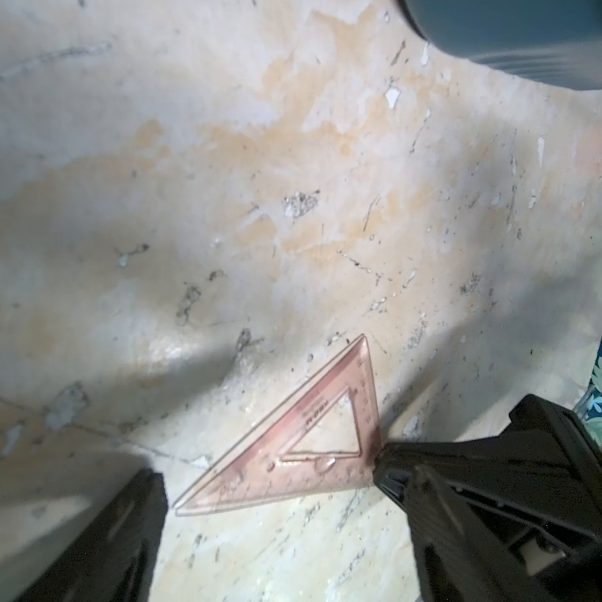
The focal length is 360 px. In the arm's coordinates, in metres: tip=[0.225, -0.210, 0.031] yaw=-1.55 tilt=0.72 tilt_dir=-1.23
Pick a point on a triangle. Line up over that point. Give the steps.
Triangle: pixel (271, 469)
Going straight down, the gripper lands at: (244, 436)
Offset right in the image ≈ 0.011 m
Offset up in the image ≈ -0.018 m
Image right, in the arm's axes = (cos(yaw), sin(yaw)) = (cos(-1.55), sin(-1.55)) = (0.021, -1.000)
Image up, in the arm's axes = (-sin(yaw), cos(yaw)) = (1.000, 0.021)
Move = offset right × image right + offset up × image up = 0.011 × (0.021, -1.000) + (-0.018) × (1.000, 0.021) = (-0.018, -0.011) m
Goal = tip + move = (0.225, -0.210) + (-0.018, -0.011) = (0.207, -0.221) m
Distance to move = √((-0.018)² + (-0.011)²) = 0.021 m
Lined up to begin with (within 0.02 m)? 0.021 ≥ 0.02, so no
